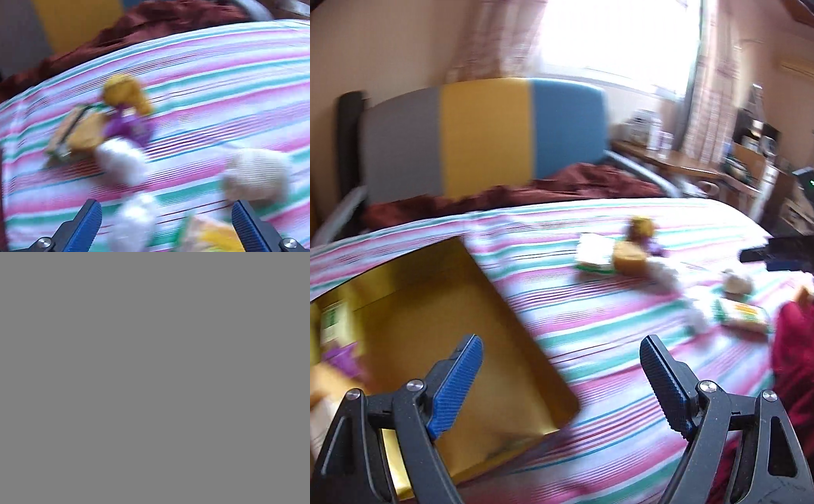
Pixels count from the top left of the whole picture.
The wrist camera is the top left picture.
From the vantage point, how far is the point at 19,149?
0.324 meters

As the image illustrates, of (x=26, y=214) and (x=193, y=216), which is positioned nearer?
(x=193, y=216)

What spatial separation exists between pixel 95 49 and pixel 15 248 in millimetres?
443

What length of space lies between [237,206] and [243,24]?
45.9 centimetres

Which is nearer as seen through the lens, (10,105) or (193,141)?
(193,141)

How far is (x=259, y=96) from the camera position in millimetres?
272

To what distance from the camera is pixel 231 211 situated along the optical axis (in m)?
0.188

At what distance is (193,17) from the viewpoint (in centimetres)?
56.4

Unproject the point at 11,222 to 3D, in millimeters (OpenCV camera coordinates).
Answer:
(-229, 143, 232)

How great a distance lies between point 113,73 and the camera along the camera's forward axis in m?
0.381

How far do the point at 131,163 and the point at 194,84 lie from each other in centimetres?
17.0

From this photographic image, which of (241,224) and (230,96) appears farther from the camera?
(230,96)

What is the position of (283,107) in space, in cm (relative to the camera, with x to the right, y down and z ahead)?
(18.4, -3.0, 25.0)

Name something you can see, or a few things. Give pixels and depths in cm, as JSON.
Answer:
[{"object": "striped cloth", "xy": [269, 86], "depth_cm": 28.0}, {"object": "yellow-green packet", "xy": [213, 247], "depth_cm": 15.2}, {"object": "white lumps", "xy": [122, 162], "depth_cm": 22.0}]

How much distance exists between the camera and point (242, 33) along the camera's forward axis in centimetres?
38.3

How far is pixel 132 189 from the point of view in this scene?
0.230 meters

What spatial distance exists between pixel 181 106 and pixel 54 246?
25.2 centimetres

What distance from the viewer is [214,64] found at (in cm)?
33.4
